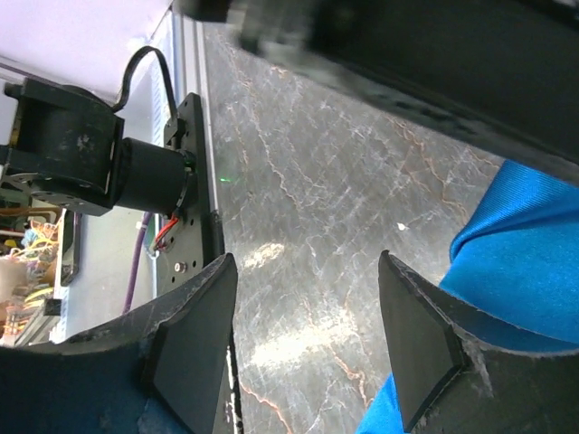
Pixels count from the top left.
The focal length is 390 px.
Please say if the cloth located at (x=575, y=268) is on the left or right of the tool.
(A) right (B) left
Answer: (A) right
If I'm looking through this camera, how far away is the cloth located at (x=575, y=268)?
(A) 0.53 meters (B) 0.14 meters (C) 0.27 meters
Answer: (B) 0.14 meters
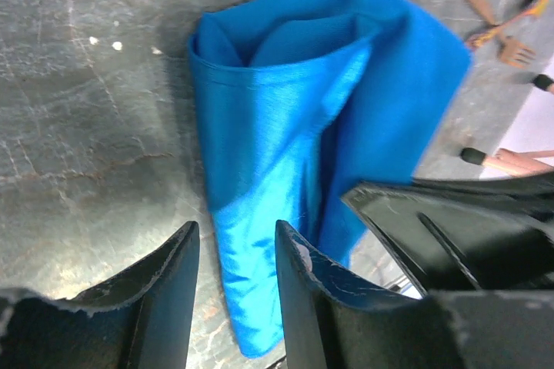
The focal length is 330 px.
Please say if the cloth located at (x=328, y=76) is on the left or right of the tool.
(A) right (B) left
Answer: (A) right
If I'm looking through this camera, how far away is the cloth located at (x=328, y=76)?
(A) 0.09 meters (B) 0.20 meters (C) 0.13 meters (D) 0.30 meters
Answer: (C) 0.13 meters
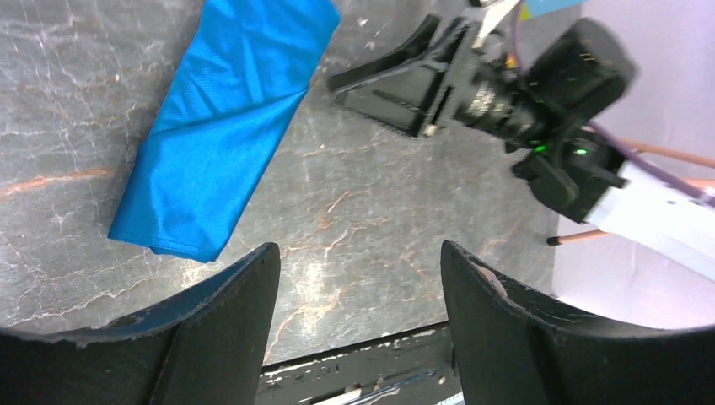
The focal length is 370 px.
Please say if the cloth located at (x=254, y=52) is on the left or right of the tool.
(A) right (B) left
Answer: (B) left
If I'm looking through this camera, how far away is the cloth located at (x=254, y=52)?
(A) 0.29 meters (B) 1.31 meters (C) 0.62 meters (D) 2.77 meters
Answer: (A) 0.29 meters
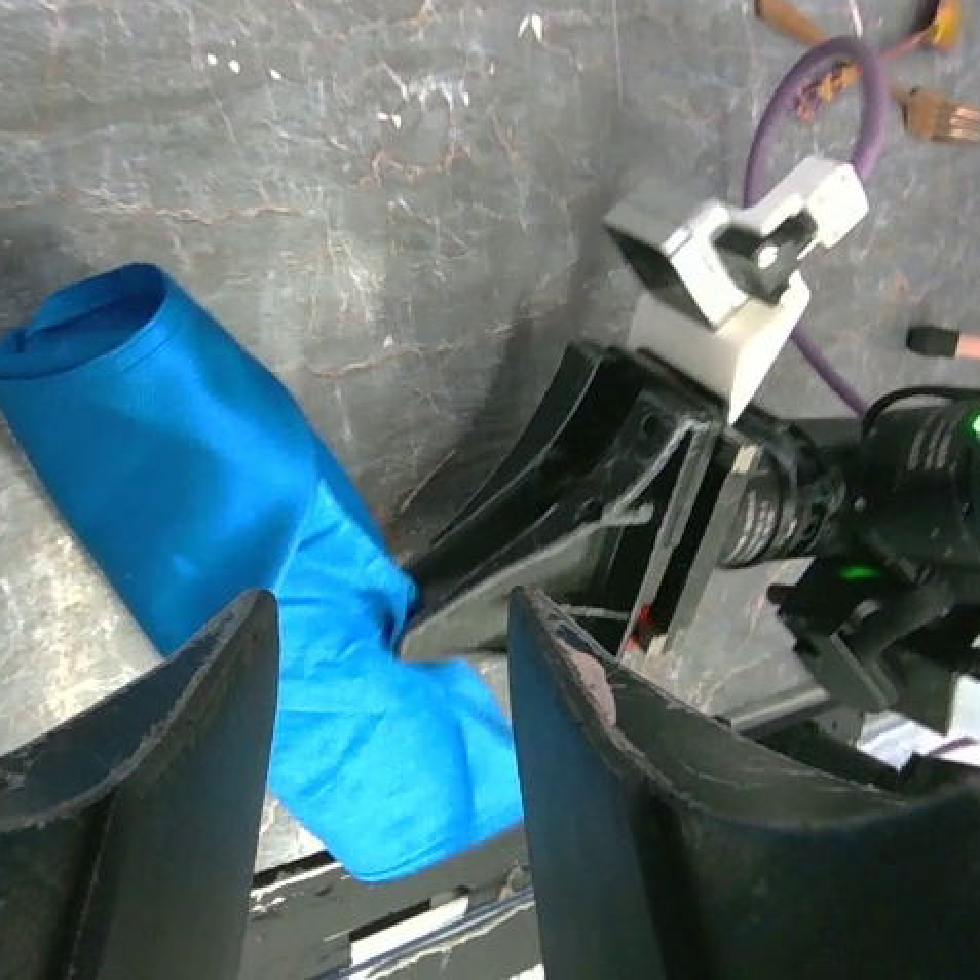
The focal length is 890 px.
Please say if the cloth located at (x=208, y=498) is on the left or right of the tool.
(A) right (B) left
Answer: (B) left
If I'm looking through this camera, how far away is the cloth located at (x=208, y=498)?
(A) 0.23 meters (B) 0.77 meters (C) 1.43 meters (D) 0.42 meters
Answer: (A) 0.23 meters
